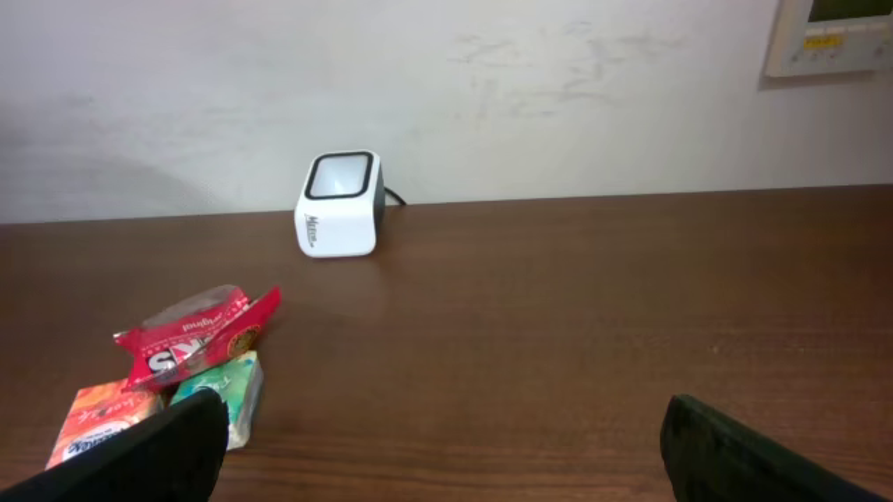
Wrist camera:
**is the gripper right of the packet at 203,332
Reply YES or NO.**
YES

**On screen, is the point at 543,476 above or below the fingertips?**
below

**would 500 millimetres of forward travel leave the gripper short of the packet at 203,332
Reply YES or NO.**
NO

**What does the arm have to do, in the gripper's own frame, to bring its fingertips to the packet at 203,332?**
left 180 millimetres, down 125 millimetres and forward 207 millimetres

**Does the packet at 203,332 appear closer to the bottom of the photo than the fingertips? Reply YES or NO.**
NO

